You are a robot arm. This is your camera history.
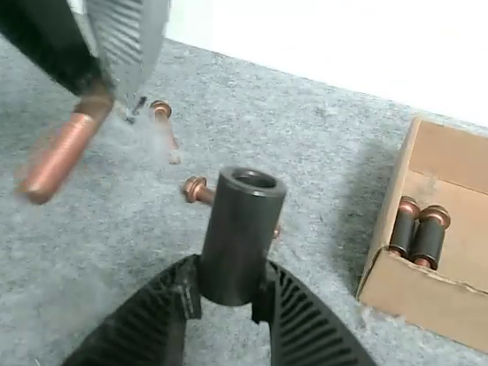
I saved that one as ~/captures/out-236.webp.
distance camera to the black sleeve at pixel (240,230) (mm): 104
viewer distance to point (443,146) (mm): 316
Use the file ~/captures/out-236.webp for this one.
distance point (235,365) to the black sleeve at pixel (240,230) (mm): 121
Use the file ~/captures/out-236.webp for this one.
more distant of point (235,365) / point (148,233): point (148,233)
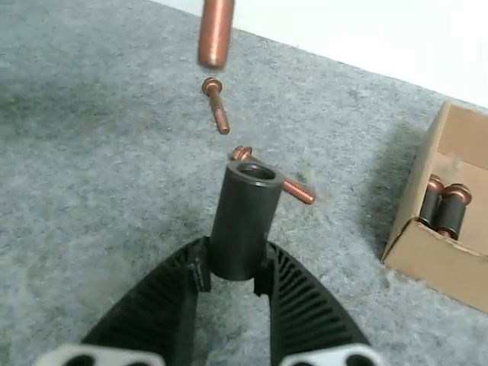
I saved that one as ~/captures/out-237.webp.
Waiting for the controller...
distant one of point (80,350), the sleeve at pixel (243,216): sleeve at pixel (243,216)
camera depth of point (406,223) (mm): 201
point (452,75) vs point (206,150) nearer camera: point (206,150)
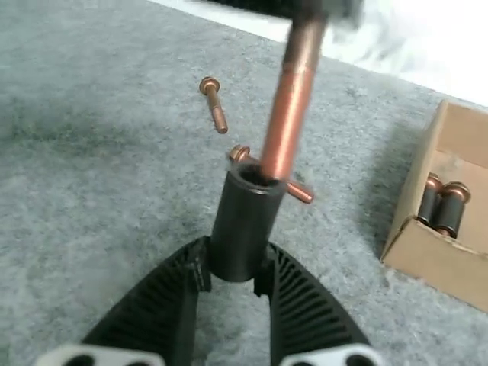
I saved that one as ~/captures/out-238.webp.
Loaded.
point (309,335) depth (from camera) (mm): 83
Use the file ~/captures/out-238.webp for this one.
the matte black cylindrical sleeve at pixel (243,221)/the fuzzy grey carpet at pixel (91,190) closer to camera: matte black cylindrical sleeve
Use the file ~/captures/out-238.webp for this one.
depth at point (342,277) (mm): 218
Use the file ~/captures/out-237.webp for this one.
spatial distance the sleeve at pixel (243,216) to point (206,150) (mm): 193
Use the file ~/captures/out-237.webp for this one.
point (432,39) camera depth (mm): 381
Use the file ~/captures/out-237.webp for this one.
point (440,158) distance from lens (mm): 316
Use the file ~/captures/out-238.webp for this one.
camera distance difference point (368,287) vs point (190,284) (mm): 111
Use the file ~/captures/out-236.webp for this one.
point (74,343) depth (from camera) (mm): 197
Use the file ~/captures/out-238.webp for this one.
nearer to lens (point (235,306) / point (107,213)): point (235,306)
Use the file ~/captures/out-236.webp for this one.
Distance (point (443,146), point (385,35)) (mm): 151
